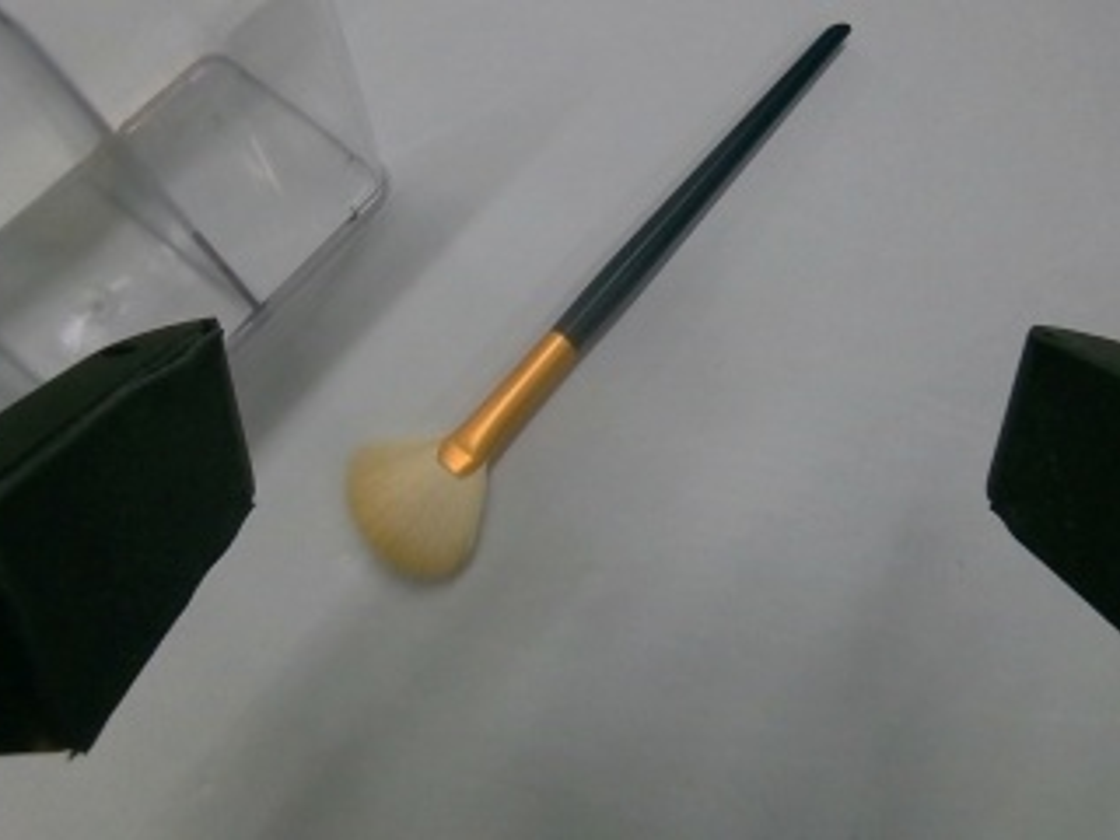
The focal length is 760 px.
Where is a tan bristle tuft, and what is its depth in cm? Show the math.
Pixel: (414, 505)
Endpoints: (416, 442), (416, 575)
Size in pixels = 575 - 442 = 133 px
Real size ~ 2.6 cm
Distance = focal length * real size / size in pixels = 760 * 2.6 / 133 = 14.9 cm
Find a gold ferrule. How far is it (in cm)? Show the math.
Pixel: (477, 442)
Endpoints: (452, 467), (570, 343)
Size in pixels = sqrt((570 - 452)**2 + (467 - 343)**2) = 171 px
Real size ~ 3.5 cm
Distance = focal length * real size / size in pixels = 760 * 3.5 / 171 = 15.6 cm
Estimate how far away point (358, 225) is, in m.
0.169
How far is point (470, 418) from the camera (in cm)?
15.4
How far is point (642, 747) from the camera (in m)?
0.143
